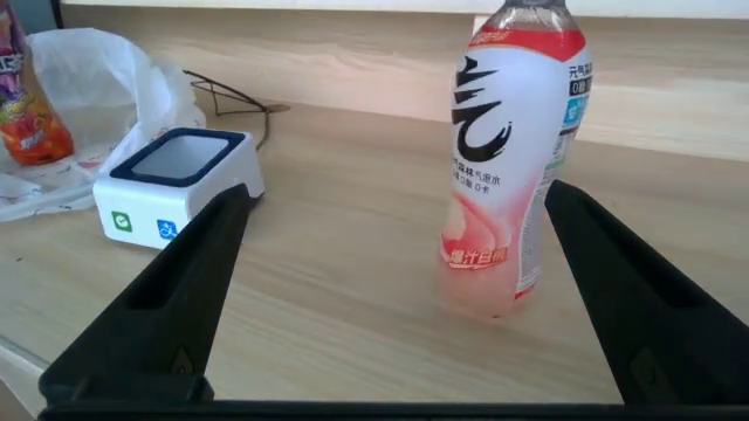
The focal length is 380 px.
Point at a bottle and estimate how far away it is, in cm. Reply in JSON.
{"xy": [523, 77], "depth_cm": 17.1}
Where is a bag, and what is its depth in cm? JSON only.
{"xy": [105, 94], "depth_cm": 57.8}
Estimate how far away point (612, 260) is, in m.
0.088
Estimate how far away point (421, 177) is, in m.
0.434
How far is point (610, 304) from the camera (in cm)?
8.8
